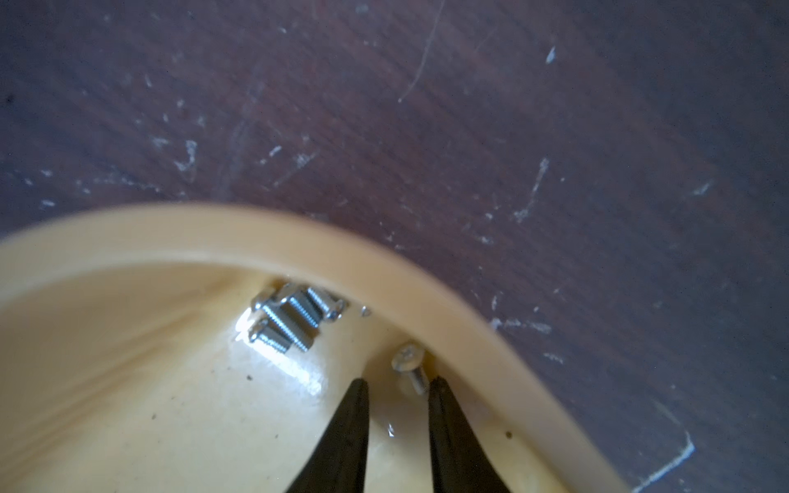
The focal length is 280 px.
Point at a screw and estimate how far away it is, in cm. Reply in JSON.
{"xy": [409, 356], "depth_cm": 9.5}
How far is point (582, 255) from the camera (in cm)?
9.6
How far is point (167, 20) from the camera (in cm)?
8.5
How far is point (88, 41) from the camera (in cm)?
8.6
